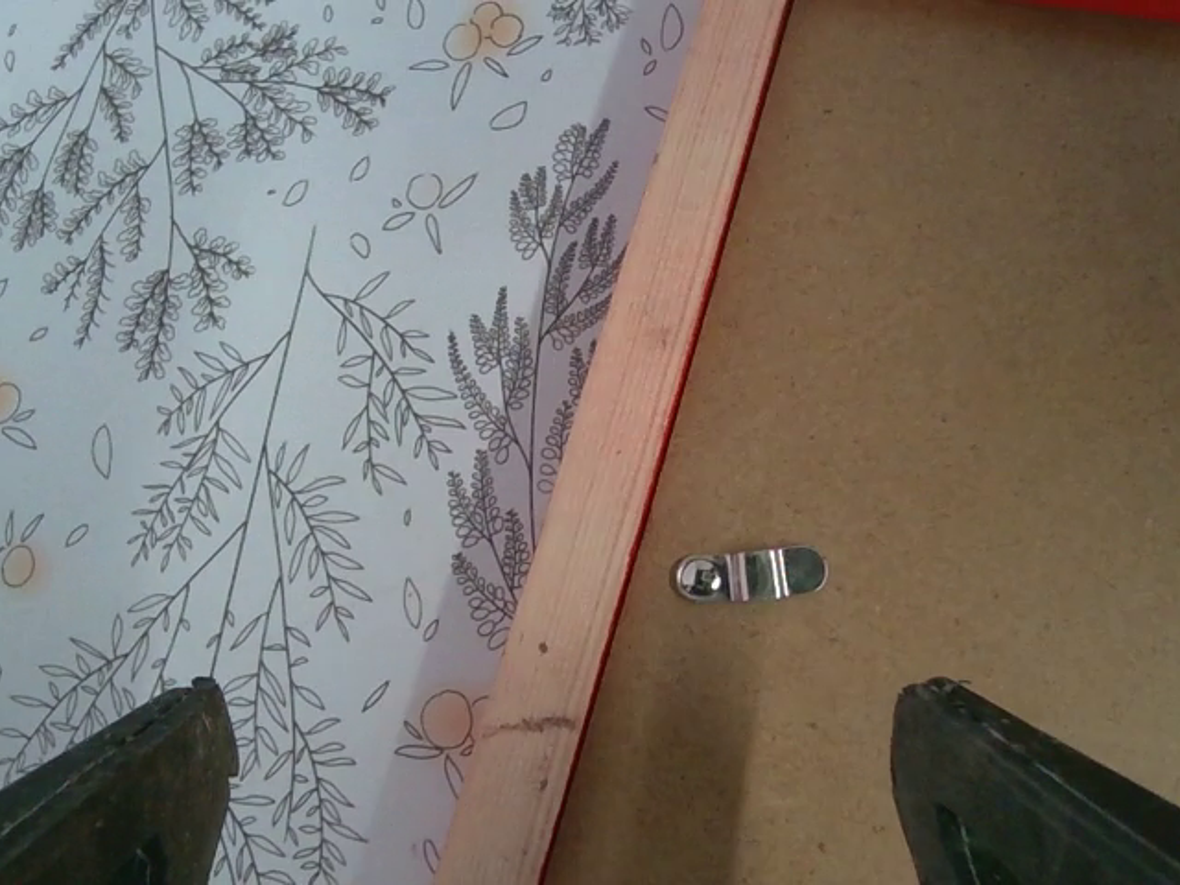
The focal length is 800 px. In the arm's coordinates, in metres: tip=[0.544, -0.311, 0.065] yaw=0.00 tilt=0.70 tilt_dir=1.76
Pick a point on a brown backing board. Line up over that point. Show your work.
Brown backing board: at (1002, 406)
Spot straight below the gripper: (587, 709)
Gap right in the picture ≈ 0.068 m
Gap up in the picture ≈ 0.046 m
Picture right, in the arm's axes = (cos(yaw), sin(yaw)) = (cos(0.00), sin(0.00)) = (1.000, 0.000)
Picture up, in the arm's axes = (-sin(yaw), cos(yaw)) = (0.000, 1.000)
Move = gap right × picture right + gap up × picture up = 0.068 × (1.000, 0.000) + 0.046 × (0.000, 1.000) = (0.068, 0.046) m
Goal = tip + move = (0.544, -0.311) + (0.068, 0.046) = (0.612, -0.265) m
Length of the move = √(0.068² + 0.046²) = 0.082 m
Lined up before moving (within 0.02 m)? 0.082 ≥ 0.02, so no
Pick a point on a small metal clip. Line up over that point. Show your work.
Small metal clip: at (780, 572)
Spot straight below the gripper: (587, 709)
Gap right in the picture ≈ 0.031 m
Gap up in the picture ≈ 0.020 m
Picture right, in the arm's axes = (cos(yaw), sin(yaw)) = (cos(0.00), sin(0.00)) = (1.000, 0.000)
Picture up, in the arm's axes = (-sin(yaw), cos(yaw)) = (0.000, 1.000)
Move = gap right × picture right + gap up × picture up = 0.031 × (1.000, 0.000) + 0.020 × (0.000, 1.000) = (0.031, 0.020) m
Goal = tip + move = (0.544, -0.311) + (0.031, 0.020) = (0.575, -0.291) m
Length of the move = √(0.031² + 0.020²) = 0.037 m
Lined up before moving (within 0.02 m)? 0.037 ≥ 0.02, so no
